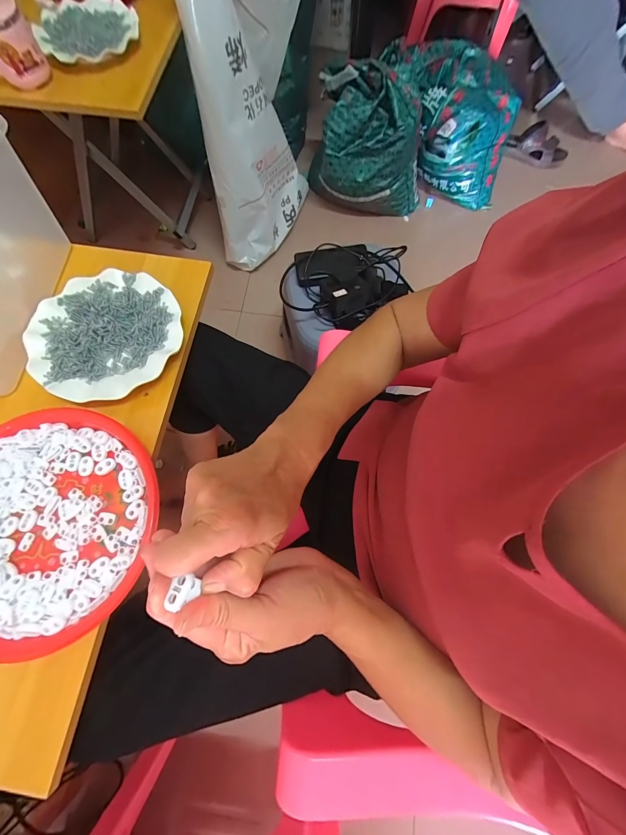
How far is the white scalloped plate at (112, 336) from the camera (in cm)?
40.4
